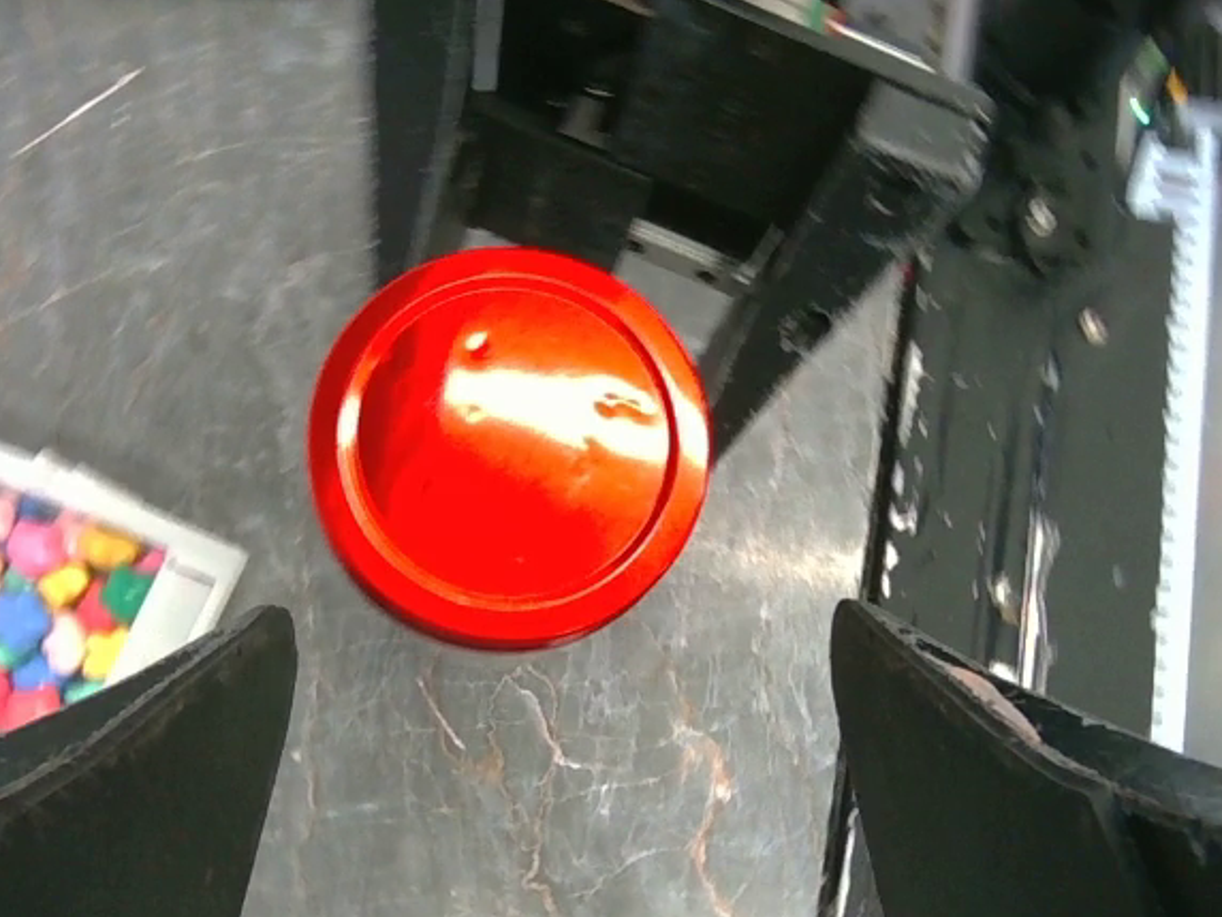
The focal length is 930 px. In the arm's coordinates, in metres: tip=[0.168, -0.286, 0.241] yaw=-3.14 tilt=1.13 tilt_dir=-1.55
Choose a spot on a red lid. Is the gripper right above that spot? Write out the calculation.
Red lid: at (507, 411)
Spot straight below the gripper: (557, 620)
Offset right in the picture ≈ -0.007 m
Offset up in the picture ≈ 0.029 m
Picture right, in the arm's axes = (cos(yaw), sin(yaw)) = (cos(-3.14), sin(-3.14)) = (-1.000, -0.002)
Picture up, in the arm's axes = (-sin(yaw), cos(yaw)) = (0.002, -1.000)
Move = offset right × picture right + offset up × picture up = -0.007 × (-1.000, -0.002) + 0.029 × (0.002, -1.000) = (0.007, -0.029) m
Goal = tip + move = (0.168, -0.286) + (0.007, -0.029) = (0.175, -0.315) m
Distance to move = √(0.007² + (-0.029)²) = 0.030 m
Lined up (within 0.02 m)? 0.030 ≥ 0.02, so no
